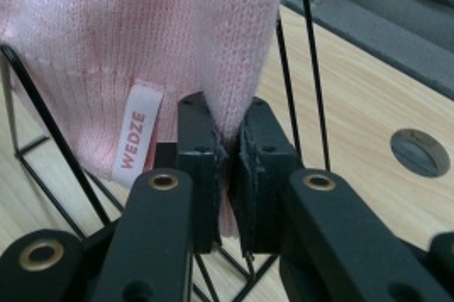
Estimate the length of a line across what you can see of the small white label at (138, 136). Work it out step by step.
Real size ≈ 1.1 cm
Edges: (121, 133), (150, 139)
Apparent size = sqrt((150 - 121)^2 + (139 - 133)^2) = 30 px
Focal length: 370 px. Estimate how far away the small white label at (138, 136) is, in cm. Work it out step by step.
Depth = focal length * real size / apparent size = 370 * 1.1 / 30 = 13.6 cm
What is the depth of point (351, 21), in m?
1.396
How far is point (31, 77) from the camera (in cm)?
13.3
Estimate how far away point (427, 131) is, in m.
0.331
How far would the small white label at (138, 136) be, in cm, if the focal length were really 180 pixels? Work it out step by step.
Depth = focal length * real size / apparent size = 180 * 1.1 / 30 = 6.6 cm
